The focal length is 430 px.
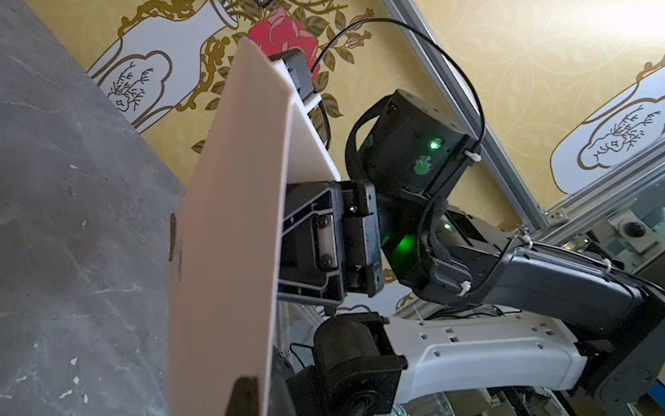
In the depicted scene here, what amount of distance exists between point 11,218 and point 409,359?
36.4cm

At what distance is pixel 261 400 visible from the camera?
0.084 meters

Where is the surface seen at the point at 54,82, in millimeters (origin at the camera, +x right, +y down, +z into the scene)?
(-325, -136, 439)

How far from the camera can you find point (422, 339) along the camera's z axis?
45.3cm

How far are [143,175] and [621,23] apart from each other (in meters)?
0.730

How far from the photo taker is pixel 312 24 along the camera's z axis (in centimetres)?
62.9

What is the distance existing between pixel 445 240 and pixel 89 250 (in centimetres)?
29.9

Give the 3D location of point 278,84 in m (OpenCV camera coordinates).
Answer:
(-0.012, -0.025, 0.090)

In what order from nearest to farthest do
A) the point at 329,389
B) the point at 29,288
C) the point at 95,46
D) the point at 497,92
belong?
the point at 29,288 → the point at 329,389 → the point at 95,46 → the point at 497,92

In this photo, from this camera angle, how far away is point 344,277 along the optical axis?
9.81 inches

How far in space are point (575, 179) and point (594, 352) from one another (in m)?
0.388

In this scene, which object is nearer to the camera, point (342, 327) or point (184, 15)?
point (342, 327)

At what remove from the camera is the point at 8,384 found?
237 millimetres

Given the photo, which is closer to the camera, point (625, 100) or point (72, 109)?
point (72, 109)

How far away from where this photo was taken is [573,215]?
31.51 inches

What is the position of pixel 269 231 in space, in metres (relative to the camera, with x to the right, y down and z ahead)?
(-0.013, 0.004, 0.082)

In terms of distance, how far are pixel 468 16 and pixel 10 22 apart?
0.626 meters

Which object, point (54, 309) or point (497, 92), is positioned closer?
point (54, 309)

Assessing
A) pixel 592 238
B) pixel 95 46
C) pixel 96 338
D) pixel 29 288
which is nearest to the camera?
pixel 29 288

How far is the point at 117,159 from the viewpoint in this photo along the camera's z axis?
47.8cm

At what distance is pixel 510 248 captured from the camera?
38.0 cm

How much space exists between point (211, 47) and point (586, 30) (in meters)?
0.566

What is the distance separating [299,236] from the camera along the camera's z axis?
9.68 inches
